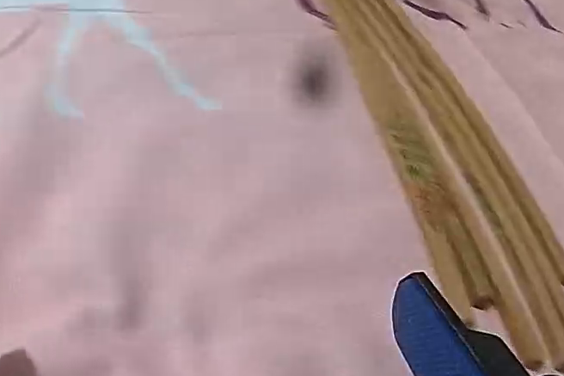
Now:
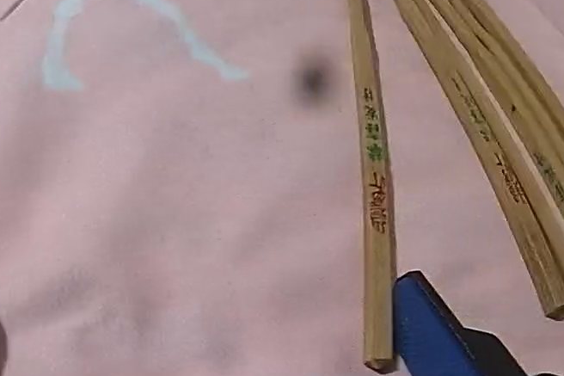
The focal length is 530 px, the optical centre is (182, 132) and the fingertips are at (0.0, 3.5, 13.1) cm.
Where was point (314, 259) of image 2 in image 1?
[286, 267]
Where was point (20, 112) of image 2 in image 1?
[28, 134]
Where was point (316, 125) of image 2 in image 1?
[284, 151]
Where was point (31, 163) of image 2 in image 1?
[38, 178]
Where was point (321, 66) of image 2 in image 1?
[287, 101]
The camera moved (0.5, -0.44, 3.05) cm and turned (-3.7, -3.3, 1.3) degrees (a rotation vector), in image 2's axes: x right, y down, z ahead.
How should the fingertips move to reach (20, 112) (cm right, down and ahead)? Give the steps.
Same point in image 1: (28, 134)
Lens distortion: small
Corrected for the turn = (28, 134) rotated by (3.7, 3.3, -1.3) degrees = (60, 103)
Shift in x = 60 − 20 = 40 px
Pixels from centre = 60 − 182 = -122 px
Depth = (focal length × move right − pixels from centre × move ahead) ÷ shift = (530 × 0.5 − (-122) × 3.05) ÷ 40 = (265 − (-372.1)) ÷ 40 = 637.1 ÷ 40 = 15.9 cm
Right of the camera = (x − centre x) × depth ÷ focal length = (20 − 182) × 15.9 ÷ 530 = -4.9 cm
Down from the camera = (y − centre y) × depth ÷ focal length = (112 − 132) × 15.9 ÷ 530 = -0.6 cm
Offset = (right, down, depth) − fingertips = (-4.9, -0.6, 15.9) − (0.0, 3.5, 13.1) = (-4.9, -4.1, 2.8) cm
Would closing now pinch that exact spot? no
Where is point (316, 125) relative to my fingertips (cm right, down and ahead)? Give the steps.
Same point in image 1: (284, 151)
Lens distortion: too large to triangulate
Estimated depth ≈ 15.0 cm
Right of the camera = (x − centre x) × depth ÷ focal length = (316 − 182) × 15.0 ÷ 530 = 3.8 cm
Down from the camera = (y − centre y) × depth ÷ focal length = (125 − 132) × 15.0 ÷ 530 = -0.2 cm
Offset = (right, down, depth) − fingertips = (3.8, -0.2, 15.0) − (0.0, 3.5, 13.1) = (3.8, -3.7, 1.9) cm
Would closing now pinch that exact spot? no
